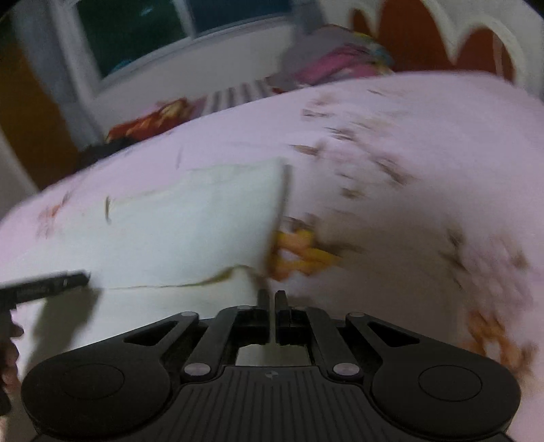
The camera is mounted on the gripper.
depth to pixel (x=129, y=146) (millimetres)	999
pixel (x=265, y=187) to pixel (x=282, y=273) straight line (millimetres)	109
front-most of the garment at (x=177, y=231), pixel (x=471, y=335)	pixel (x=471, y=335)
